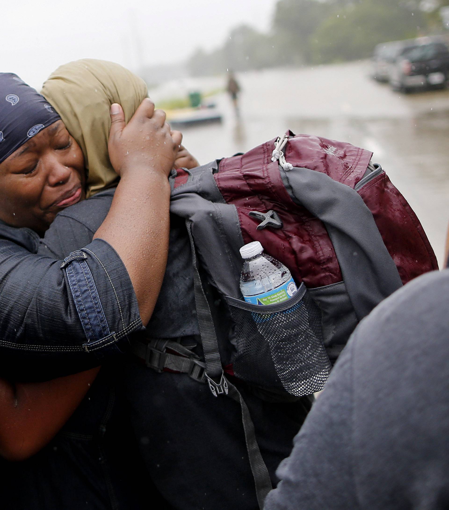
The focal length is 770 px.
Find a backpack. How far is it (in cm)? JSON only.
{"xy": [305, 238], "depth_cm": 100.5}
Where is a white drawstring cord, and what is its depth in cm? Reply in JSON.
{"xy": [280, 153], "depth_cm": 104.3}
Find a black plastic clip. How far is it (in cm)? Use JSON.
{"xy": [267, 219], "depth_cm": 100.1}
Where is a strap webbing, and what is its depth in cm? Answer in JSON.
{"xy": [230, 389], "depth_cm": 105.8}
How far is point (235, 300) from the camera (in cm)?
101.1
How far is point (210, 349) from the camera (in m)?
1.031
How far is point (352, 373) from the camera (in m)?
0.677
